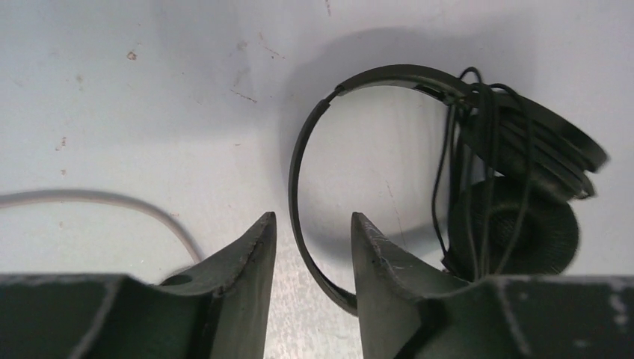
Would point column 303, row 155 be more than 27 cm from the camera in this shot? Answer yes or no.

no

Of point column 354, row 166 and point column 238, row 23, which lies nearer to the camera? Use a full sentence.

Of point column 354, row 166 and point column 238, row 23, the camera is closer to point column 238, row 23.

In this picture, how far from the camera is point column 345, row 129? Use a full sentence.

Point column 345, row 129 has a depth from the camera of 19.2 cm.

camera to point column 171, row 230 distance pls
Use a full sentence.

The range from the camera to point column 171, row 230 is 18.7 cm.

Quick one: depth of point column 33, row 37? Use a full sentence.

Relative to the camera, point column 33, row 37 sits at a depth of 14.8 cm.

How far into the scene is point column 183, row 29, counting from the camera? Use a full sentence.

The camera is separated from point column 183, row 29 by 16.0 cm.

Next, the distance between point column 183, row 29 and point column 33, row 37. Use a full sentence.

The estimated distance from point column 33, row 37 to point column 183, row 29 is 6.7 cm.

